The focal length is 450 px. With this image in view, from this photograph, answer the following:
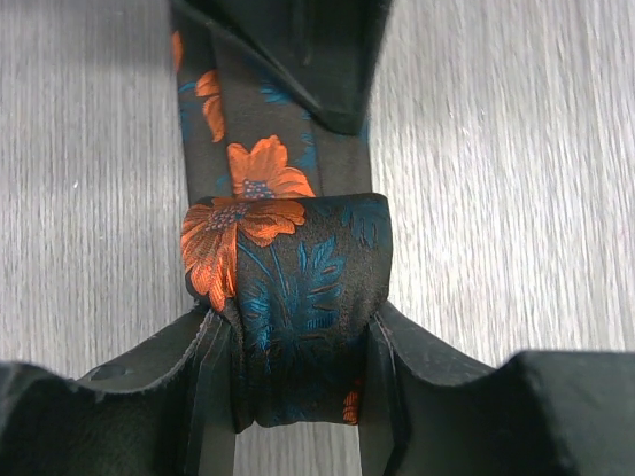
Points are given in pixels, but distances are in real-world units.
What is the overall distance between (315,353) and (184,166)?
0.092m

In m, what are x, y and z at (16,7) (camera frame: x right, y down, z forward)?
(-0.118, -0.091, 0.171)

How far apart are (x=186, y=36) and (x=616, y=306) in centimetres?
19.3

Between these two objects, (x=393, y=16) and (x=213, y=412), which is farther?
(x=393, y=16)

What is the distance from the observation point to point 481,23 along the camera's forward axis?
0.180 m

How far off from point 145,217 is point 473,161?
0.127 metres

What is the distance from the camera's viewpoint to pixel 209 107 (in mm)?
167

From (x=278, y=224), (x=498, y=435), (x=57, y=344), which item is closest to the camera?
(x=498, y=435)

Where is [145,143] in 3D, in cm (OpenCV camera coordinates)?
(-6.6, -3.6, 16.9)

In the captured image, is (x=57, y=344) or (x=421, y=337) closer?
(x=421, y=337)

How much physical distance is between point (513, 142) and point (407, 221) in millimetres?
53

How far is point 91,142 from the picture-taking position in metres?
0.168

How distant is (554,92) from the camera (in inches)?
7.04

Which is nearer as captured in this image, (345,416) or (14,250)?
(345,416)

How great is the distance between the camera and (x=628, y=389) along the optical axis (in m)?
0.033

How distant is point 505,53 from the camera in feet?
0.589

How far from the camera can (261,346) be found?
0.114 meters

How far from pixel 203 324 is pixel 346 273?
38mm

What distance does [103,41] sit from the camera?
0.564ft

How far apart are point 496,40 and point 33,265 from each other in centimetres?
19.9

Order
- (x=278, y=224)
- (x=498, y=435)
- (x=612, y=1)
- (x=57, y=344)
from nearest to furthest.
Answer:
(x=498, y=435)
(x=278, y=224)
(x=57, y=344)
(x=612, y=1)

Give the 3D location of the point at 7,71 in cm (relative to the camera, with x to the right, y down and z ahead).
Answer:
(-12.0, -6.4, 16.9)

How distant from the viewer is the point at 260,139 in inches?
6.36
